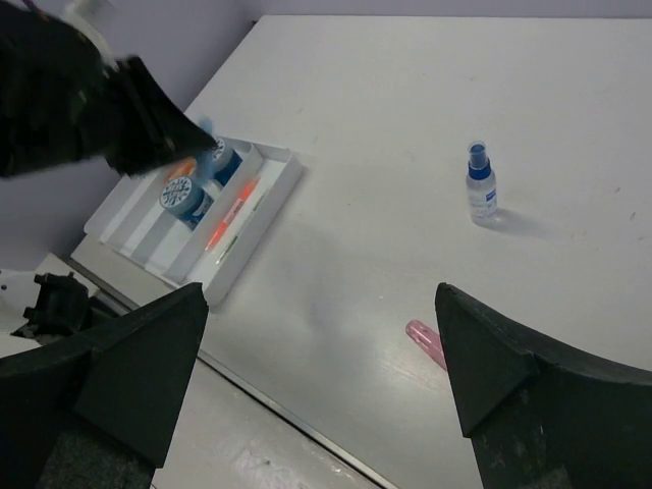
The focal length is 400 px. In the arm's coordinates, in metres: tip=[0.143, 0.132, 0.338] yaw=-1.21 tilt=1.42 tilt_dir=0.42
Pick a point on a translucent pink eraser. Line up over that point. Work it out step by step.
Translucent pink eraser: at (424, 336)
Spot straight below the gripper: (446, 412)
Error right in the picture ≈ -0.013 m
Error up in the picture ≈ 0.079 m
Picture right, in the arm's axes = (cos(yaw), sin(yaw)) = (cos(-1.21), sin(-1.21)) = (0.353, -0.936)
Picture up, in the arm's axes = (-sin(yaw), cos(yaw)) = (0.936, 0.353)
Move = error right * picture right + error up * picture up = -0.013 * (0.353, -0.936) + 0.079 * (0.936, 0.353) = (0.069, 0.040) m
New position = tip + move = (0.143, 0.132) + (0.069, 0.040) = (0.212, 0.172) m
Length of the move = sqrt(0.069^2 + 0.040^2) = 0.080 m
Lined up before the move (within 0.02 m)? 0.080 >= 0.02, so no
